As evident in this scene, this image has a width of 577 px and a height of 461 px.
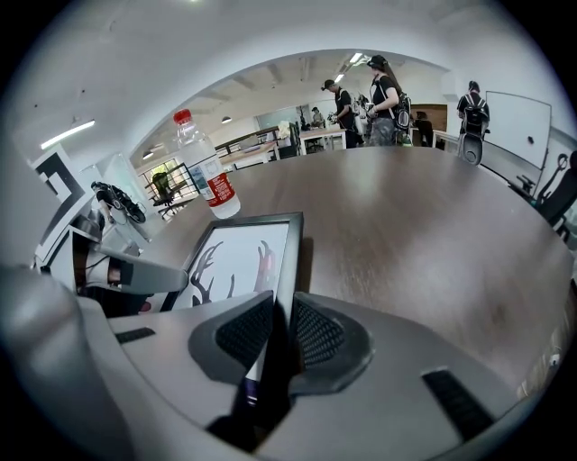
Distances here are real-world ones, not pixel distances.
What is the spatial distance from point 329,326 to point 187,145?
30.4cm

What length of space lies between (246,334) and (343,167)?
41.8 cm

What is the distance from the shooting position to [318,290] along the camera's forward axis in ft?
0.406

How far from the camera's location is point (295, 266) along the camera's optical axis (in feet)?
0.409

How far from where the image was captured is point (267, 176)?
0.440 metres

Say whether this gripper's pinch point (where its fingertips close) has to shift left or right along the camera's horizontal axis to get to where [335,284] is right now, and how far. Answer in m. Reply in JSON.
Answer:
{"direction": "right", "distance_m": 0.056}

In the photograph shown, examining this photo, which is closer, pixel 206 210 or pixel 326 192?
pixel 326 192

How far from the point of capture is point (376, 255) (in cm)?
13.4

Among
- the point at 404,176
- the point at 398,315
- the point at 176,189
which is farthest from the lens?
the point at 176,189

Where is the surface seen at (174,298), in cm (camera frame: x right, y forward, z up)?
(-14.2, 13.2, -9.0)

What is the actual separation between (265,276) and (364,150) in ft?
1.938

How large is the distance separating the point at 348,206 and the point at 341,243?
0.272ft

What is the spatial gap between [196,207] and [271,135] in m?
2.419

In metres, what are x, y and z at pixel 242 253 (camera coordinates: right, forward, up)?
(-0.049, 0.147, -0.029)

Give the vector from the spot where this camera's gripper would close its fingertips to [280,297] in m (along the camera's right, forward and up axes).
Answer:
(0.002, 0.005, -0.009)

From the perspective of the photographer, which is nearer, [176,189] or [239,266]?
[239,266]

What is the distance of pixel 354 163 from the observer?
0.362 m

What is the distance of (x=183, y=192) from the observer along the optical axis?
3.465 meters

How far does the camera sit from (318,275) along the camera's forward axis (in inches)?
5.35

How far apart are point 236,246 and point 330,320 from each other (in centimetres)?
12.6

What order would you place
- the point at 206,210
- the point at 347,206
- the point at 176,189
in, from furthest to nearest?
1. the point at 176,189
2. the point at 206,210
3. the point at 347,206

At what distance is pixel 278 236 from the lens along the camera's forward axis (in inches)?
5.85

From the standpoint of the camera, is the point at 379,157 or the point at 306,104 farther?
the point at 306,104

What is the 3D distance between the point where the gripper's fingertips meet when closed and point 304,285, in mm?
36

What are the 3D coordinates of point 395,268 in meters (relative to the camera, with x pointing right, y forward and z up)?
(0.112, 0.116, -0.043)

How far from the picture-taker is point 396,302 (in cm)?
9.2

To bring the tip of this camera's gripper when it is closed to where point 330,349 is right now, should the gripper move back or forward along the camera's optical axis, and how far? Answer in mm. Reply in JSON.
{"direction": "back", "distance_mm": 48}
